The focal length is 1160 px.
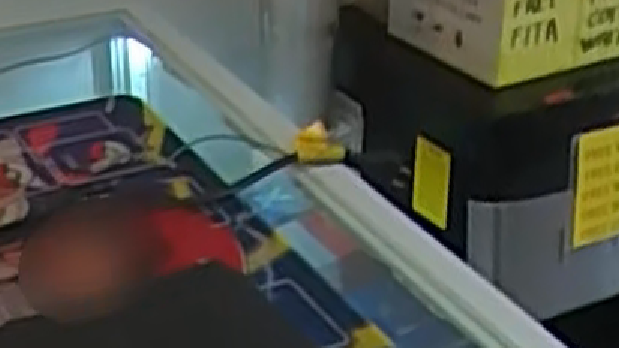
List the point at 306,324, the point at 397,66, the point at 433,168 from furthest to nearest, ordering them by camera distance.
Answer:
1. the point at 397,66
2. the point at 433,168
3. the point at 306,324

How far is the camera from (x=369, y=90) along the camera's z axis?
1.242m

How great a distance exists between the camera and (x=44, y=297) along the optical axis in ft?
2.297

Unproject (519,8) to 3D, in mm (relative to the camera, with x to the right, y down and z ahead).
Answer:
(194, -154, 1096)

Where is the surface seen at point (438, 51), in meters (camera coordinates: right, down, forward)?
(0.127, -0.121, 1.166)

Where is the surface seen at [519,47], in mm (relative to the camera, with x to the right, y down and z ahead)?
(197, -120, 1117)

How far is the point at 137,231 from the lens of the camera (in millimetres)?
766

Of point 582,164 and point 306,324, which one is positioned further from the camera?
point 582,164

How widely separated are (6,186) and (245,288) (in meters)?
0.219

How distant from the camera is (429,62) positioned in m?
1.189

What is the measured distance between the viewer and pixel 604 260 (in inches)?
46.77

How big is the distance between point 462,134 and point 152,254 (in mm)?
445

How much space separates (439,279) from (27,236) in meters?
0.271

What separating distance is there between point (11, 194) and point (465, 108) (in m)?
0.492

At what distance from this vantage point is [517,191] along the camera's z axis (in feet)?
3.635

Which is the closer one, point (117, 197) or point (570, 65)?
point (117, 197)

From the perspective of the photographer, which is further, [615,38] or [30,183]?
[615,38]

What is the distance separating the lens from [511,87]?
3.698 ft

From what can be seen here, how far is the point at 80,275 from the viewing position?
0.721 metres

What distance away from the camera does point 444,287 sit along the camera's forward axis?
75.8 centimetres

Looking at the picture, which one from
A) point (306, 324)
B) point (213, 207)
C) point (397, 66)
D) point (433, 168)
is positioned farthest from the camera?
point (397, 66)

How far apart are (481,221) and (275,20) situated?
27.5cm

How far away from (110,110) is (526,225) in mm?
421
